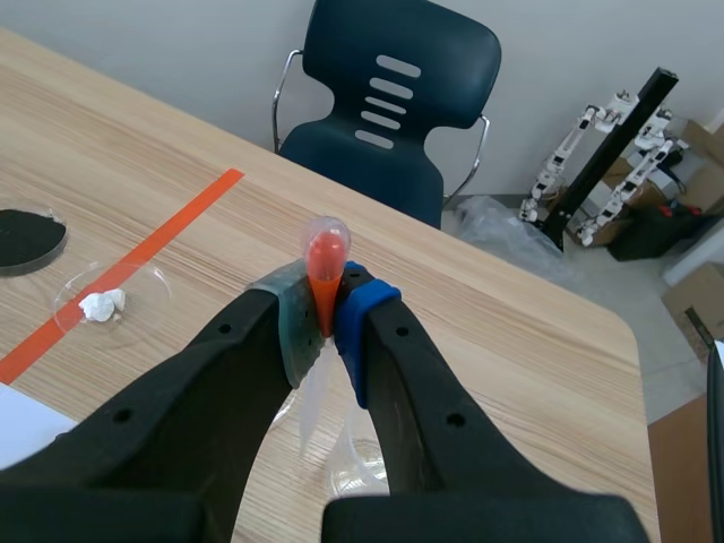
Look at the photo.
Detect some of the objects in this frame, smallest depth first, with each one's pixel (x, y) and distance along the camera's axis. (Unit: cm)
white paper sheet: [27, 425], 30.9 cm
orange tape strip: [46, 335], 35.3 cm
clear petri dish: [285, 408], 36.6 cm
clear petri dish: [148, 292], 40.4 cm
clear petri dish: [33, 234], 40.7 cm
cardboard box: [678, 440], 62.3 cm
dark blue chair: [396, 71], 104.5 cm
clear plastic bag: [485, 223], 170.5 cm
cardboard box: [696, 303], 172.5 cm

